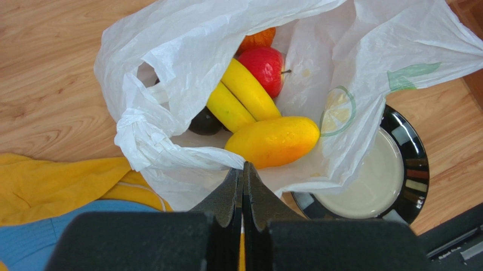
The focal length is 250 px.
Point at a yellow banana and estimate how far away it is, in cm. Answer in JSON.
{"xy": [243, 96], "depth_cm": 30.8}
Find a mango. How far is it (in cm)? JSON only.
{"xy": [275, 141], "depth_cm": 27.0}
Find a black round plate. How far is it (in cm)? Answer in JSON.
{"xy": [416, 163], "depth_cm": 37.6}
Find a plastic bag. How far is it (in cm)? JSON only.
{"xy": [187, 62], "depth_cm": 15.8}
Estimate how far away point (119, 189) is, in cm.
35.4
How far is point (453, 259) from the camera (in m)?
0.372
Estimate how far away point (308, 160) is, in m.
0.282
